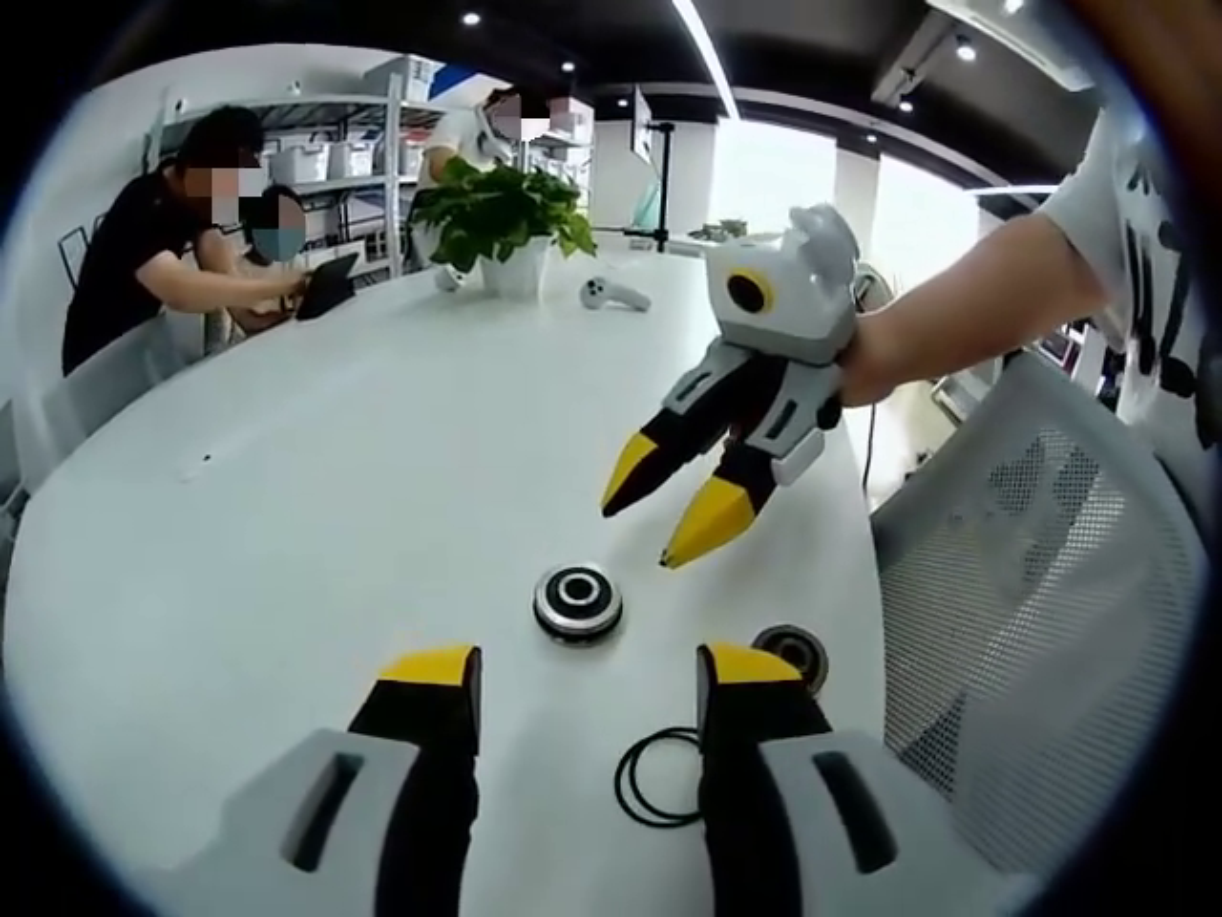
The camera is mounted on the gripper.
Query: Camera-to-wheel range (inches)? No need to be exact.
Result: 7 inches
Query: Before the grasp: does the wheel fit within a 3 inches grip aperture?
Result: yes
